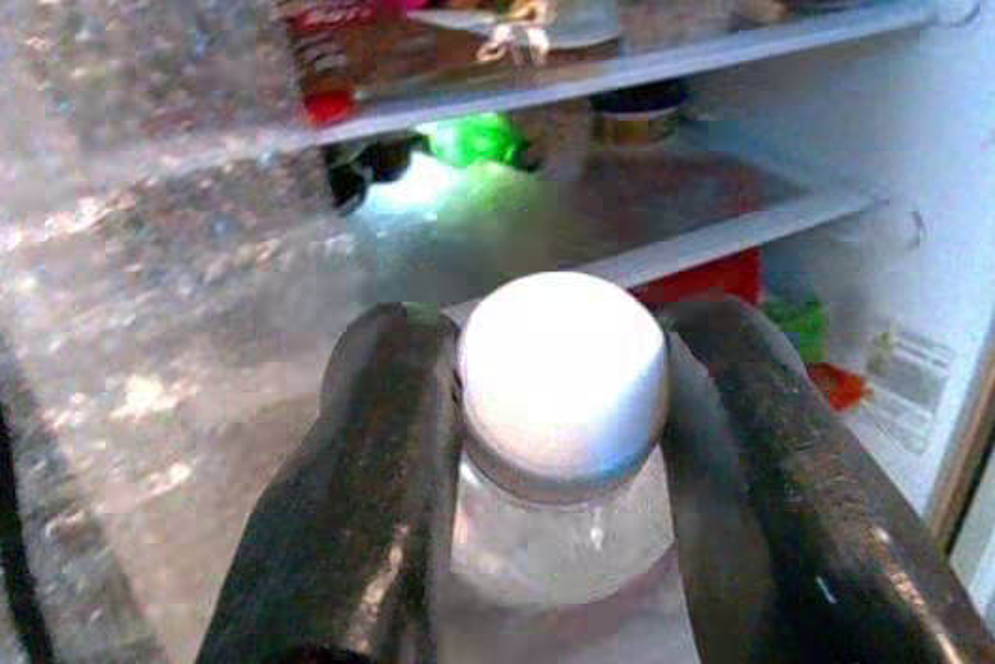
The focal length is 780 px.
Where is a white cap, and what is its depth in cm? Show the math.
Pixel: (562, 353)
Opposite edges: (562, 274), (562, 500)
Size in pixels = 500 − 274 = 226 px
Real size ≈ 2.7 cm
Distance = focal length × real size / size in pixels = 780 × 2.7 / 226 = 9.3 cm
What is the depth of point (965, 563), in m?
0.68
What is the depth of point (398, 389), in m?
0.08
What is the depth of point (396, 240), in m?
0.65
